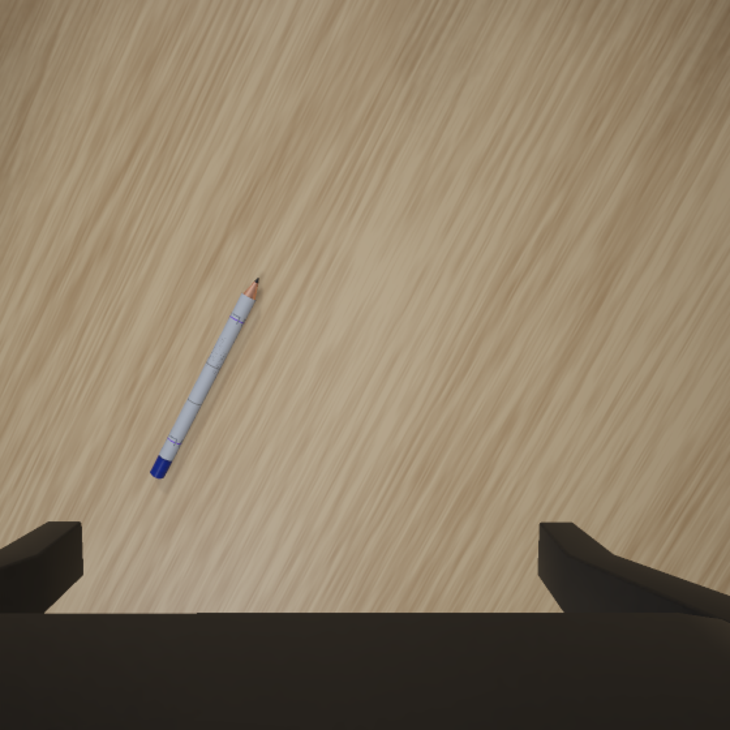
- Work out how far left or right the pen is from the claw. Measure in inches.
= left by 3.0
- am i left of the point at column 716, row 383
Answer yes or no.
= yes
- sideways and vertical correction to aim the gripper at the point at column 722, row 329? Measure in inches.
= right by 8.6, up by 1.7
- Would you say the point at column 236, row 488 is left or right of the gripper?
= left
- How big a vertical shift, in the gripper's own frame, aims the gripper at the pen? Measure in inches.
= up by 0.6
